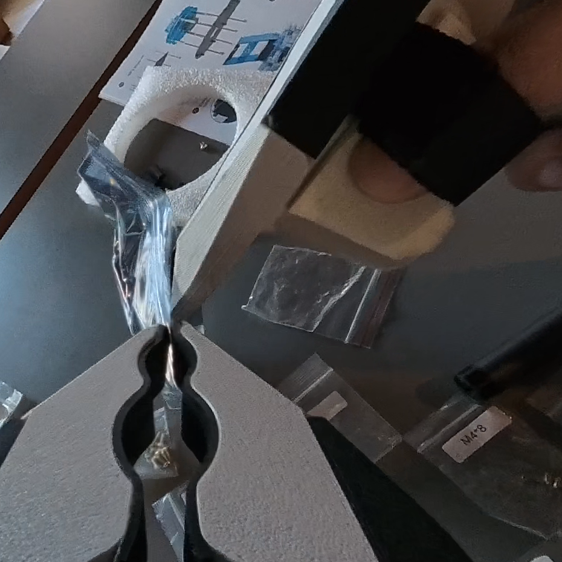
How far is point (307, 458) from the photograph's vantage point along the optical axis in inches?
3.35

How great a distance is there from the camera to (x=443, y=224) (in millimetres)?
141

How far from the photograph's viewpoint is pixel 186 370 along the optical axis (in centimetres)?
11.6

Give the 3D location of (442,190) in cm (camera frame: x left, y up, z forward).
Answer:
(-3.3, 1.8, 12.5)

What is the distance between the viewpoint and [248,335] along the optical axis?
0.917 ft

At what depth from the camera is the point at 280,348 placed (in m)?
0.271

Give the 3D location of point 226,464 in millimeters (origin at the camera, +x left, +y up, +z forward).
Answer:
(10, -33, 81)

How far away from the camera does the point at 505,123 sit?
4.65 inches

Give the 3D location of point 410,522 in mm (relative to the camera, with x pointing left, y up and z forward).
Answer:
(-19, -38, 75)

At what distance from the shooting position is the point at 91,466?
0.075 metres

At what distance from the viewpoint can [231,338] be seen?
281 millimetres

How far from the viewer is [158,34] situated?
1.433 ft
